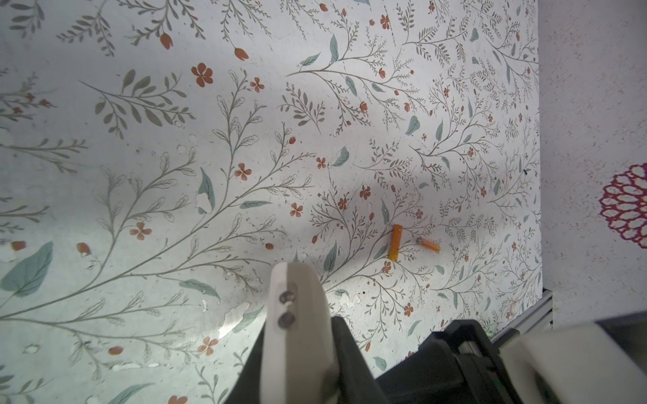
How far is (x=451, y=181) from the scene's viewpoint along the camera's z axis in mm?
355

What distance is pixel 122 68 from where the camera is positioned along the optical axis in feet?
0.527

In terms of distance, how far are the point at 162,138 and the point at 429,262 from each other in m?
0.354

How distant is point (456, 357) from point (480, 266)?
35.8 cm

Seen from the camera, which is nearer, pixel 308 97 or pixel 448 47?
pixel 308 97

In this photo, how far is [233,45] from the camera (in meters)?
0.196

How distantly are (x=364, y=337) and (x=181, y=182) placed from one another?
256 mm

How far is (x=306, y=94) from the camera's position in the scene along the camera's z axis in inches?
9.08

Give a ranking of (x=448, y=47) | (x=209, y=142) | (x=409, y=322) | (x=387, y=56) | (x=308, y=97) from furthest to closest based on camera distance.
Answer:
(x=448, y=47), (x=409, y=322), (x=387, y=56), (x=308, y=97), (x=209, y=142)

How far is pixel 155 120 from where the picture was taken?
17.1cm

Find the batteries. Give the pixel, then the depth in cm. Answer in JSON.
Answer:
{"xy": [395, 243], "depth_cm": 28.3}

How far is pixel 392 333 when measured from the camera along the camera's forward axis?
0.295 meters

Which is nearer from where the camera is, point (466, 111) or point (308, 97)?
point (308, 97)

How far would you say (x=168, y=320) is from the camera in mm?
176

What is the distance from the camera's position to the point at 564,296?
54.6 cm

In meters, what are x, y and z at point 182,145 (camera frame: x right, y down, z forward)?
(-0.096, -0.040, 0.179)

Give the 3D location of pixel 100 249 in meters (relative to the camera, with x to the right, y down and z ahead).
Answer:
(-0.140, 0.032, 0.157)

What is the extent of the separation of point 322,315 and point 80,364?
0.620 feet
